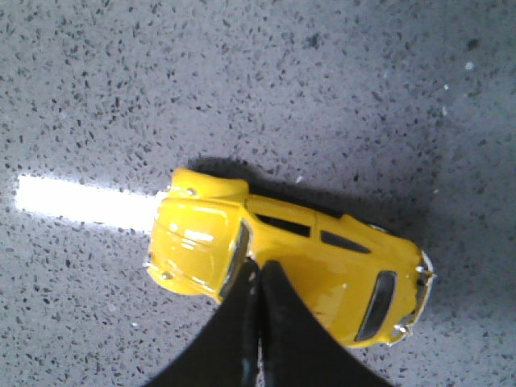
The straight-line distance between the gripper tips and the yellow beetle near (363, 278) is 36 millimeters.
